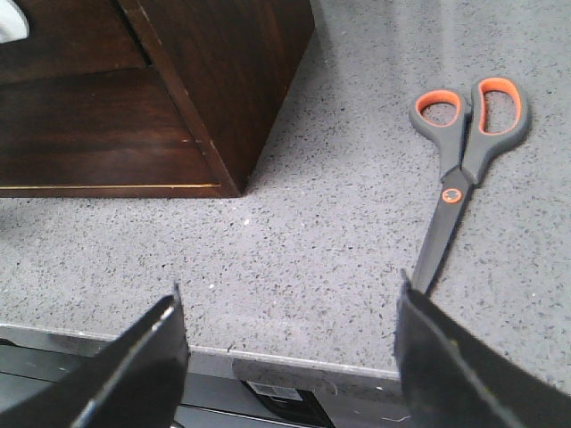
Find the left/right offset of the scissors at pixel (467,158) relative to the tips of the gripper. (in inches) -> 4.5 inches right
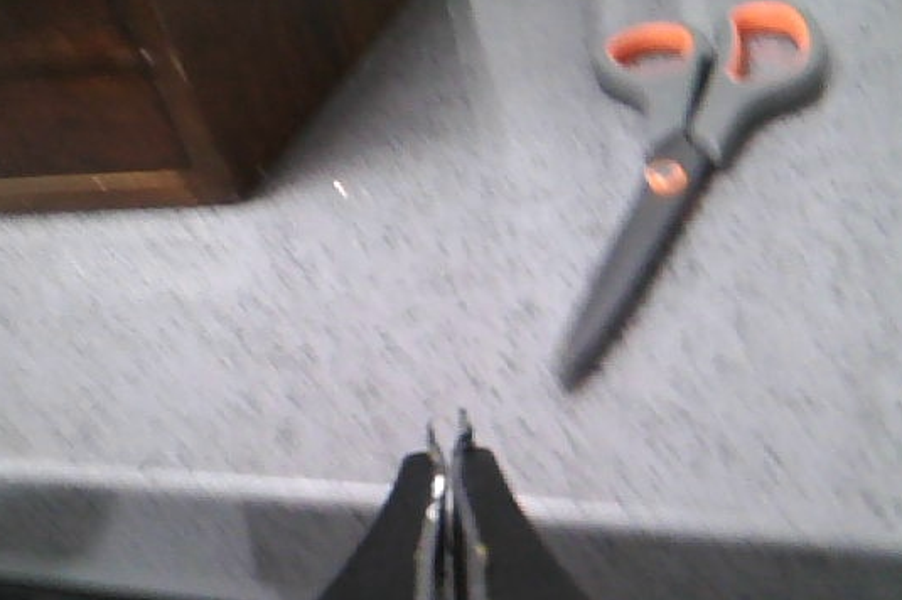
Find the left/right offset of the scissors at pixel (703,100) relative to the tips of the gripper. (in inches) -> 3.3 inches right
